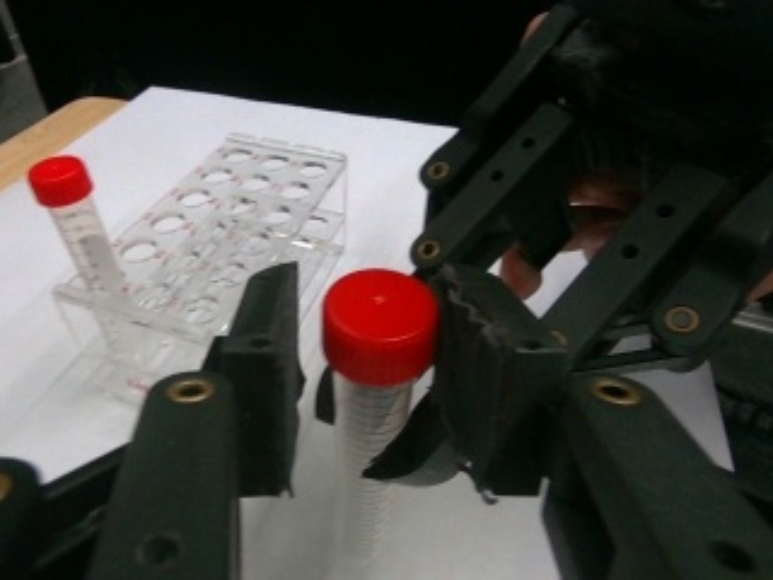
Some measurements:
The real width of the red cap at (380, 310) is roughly 2 centimeters.
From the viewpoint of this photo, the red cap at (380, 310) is 9 centimeters away.
